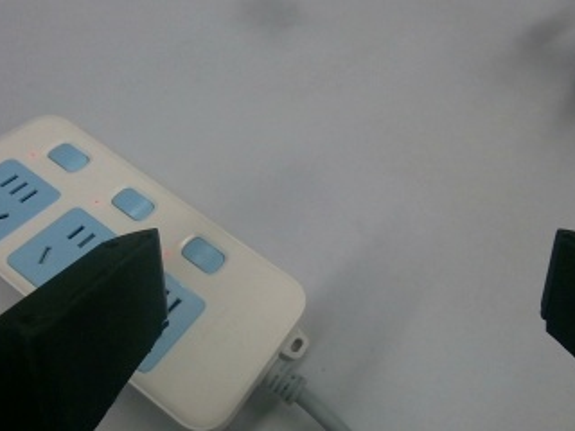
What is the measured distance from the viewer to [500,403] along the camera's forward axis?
182 mm

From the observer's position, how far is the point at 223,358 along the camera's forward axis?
0.156 meters

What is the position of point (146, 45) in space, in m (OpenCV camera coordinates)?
(-0.101, -0.122, 0.289)

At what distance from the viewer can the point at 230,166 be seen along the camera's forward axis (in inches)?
9.49

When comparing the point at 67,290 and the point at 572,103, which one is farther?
the point at 572,103

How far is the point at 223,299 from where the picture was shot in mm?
169

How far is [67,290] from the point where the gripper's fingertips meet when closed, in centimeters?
7.1

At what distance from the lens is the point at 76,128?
20.7 centimetres

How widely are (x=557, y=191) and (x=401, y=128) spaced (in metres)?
0.119

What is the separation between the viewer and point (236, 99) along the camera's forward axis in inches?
10.66

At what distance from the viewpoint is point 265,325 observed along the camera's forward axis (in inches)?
6.48

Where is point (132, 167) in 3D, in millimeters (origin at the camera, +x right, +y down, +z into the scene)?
(-77, -24, 201)

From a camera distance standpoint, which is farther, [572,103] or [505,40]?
[505,40]

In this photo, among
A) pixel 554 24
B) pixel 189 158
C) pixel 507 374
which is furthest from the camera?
pixel 554 24

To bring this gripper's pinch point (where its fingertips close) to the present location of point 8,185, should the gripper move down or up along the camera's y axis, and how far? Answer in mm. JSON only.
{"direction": "up", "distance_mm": 21}

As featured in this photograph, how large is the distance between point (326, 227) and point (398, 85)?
5.75 inches

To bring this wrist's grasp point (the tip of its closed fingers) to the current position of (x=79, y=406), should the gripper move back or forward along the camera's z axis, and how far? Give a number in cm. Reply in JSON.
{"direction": "back", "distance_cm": 4.7}

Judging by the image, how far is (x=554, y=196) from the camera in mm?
257

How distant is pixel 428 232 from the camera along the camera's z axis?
0.231 m

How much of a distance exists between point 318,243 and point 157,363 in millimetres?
104

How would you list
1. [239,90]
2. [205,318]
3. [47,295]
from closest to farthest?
[47,295]
[205,318]
[239,90]

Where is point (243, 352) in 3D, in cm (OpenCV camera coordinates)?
(-1.7, 5.5, 15.8)

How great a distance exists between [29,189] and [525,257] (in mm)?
268

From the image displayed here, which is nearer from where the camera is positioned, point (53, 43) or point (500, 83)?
point (53, 43)

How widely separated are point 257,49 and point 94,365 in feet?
0.917

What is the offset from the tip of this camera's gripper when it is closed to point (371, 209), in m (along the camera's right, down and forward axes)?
(0.033, -0.011, 0.123)

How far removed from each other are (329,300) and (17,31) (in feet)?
0.914
